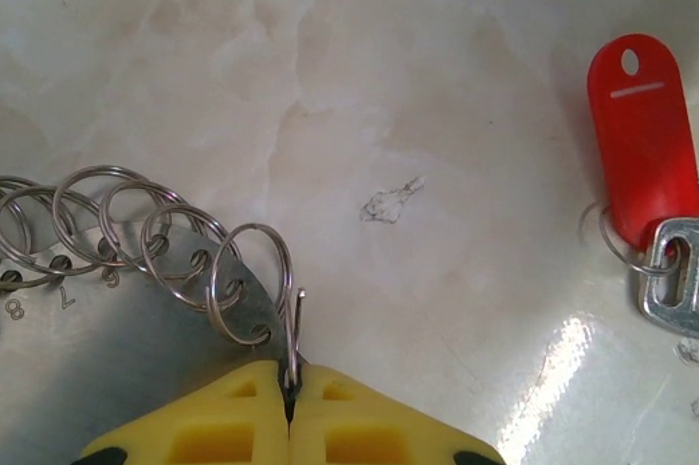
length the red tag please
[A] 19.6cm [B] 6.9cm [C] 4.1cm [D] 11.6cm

C

